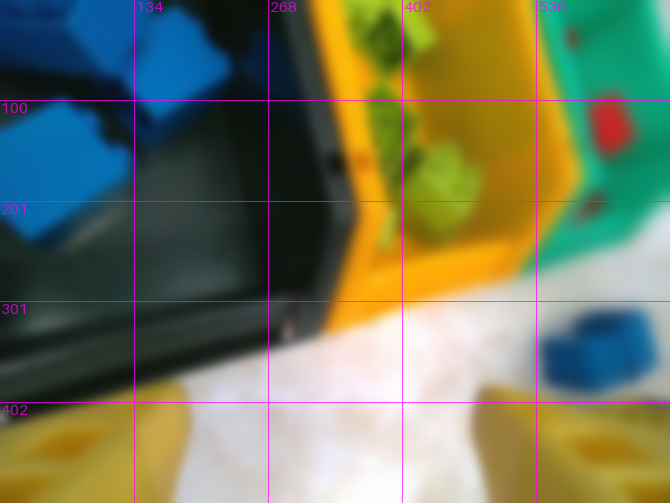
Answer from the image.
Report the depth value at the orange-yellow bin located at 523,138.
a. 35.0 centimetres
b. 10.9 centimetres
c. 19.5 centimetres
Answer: c.
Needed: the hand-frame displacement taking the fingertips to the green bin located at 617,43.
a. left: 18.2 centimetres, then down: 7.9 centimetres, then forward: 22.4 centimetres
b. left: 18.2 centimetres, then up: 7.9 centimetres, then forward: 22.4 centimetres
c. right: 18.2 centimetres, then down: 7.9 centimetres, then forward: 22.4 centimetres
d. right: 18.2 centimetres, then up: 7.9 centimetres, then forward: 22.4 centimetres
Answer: d.
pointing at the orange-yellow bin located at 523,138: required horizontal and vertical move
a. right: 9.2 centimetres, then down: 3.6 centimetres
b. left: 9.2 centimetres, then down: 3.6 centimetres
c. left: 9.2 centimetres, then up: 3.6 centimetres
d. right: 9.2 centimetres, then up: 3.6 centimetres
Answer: d.
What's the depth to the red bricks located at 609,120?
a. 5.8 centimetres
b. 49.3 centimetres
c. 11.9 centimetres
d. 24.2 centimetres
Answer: d.
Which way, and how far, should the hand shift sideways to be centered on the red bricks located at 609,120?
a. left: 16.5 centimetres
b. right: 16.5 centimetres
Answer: b.
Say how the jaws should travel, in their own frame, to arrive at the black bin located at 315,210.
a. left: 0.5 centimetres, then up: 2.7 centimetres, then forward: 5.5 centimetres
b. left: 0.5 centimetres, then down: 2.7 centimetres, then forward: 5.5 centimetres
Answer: a.
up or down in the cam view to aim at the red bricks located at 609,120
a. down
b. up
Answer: b.
